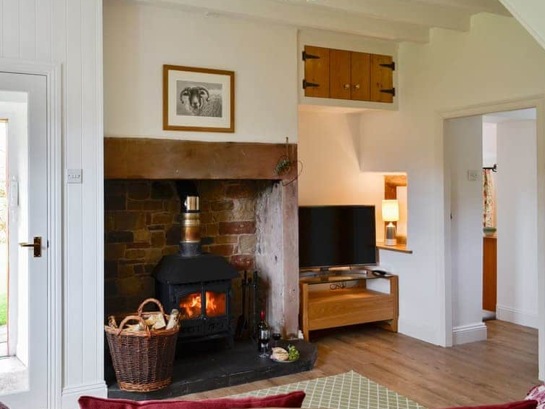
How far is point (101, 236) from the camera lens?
11.8 ft

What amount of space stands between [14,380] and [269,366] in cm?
174

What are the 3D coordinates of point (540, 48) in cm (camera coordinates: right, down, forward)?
(202, -117, 402)

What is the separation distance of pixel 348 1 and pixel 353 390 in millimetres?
2868

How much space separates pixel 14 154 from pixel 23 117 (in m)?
0.25

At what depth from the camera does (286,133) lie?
179 inches

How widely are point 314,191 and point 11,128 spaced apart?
3011 mm

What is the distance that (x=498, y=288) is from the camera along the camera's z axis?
5872 millimetres

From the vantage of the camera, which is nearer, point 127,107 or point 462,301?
point 127,107

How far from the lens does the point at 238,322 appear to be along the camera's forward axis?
4.78 metres

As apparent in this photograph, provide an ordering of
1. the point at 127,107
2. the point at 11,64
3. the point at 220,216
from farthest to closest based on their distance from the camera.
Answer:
the point at 220,216, the point at 127,107, the point at 11,64

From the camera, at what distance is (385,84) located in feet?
17.3

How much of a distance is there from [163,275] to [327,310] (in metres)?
1.66

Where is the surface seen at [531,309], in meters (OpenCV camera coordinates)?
(2.68, 1.08, 5.55)

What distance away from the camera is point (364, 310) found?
5202mm

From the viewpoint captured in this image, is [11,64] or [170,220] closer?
[11,64]

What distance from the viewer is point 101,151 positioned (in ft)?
11.7

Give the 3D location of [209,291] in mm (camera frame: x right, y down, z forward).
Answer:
(-501, 690, 4217)

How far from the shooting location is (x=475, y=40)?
4544 mm

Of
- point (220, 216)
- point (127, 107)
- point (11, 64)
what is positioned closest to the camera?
point (11, 64)

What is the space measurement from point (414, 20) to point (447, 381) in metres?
2.85

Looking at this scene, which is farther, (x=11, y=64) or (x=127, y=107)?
(x=127, y=107)

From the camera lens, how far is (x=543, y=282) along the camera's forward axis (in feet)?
13.4
